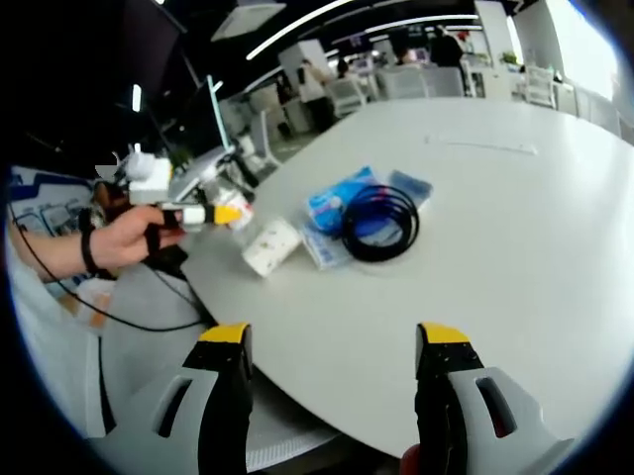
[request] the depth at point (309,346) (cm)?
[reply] Close to 20.9 cm.
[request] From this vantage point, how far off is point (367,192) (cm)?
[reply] Approximately 31.2 cm.
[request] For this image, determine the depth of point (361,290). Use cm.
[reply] Maybe 24.1 cm.
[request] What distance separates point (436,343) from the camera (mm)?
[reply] Around 78 mm.
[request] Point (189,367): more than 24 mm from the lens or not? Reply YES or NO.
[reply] YES
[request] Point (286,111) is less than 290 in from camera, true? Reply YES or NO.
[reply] YES
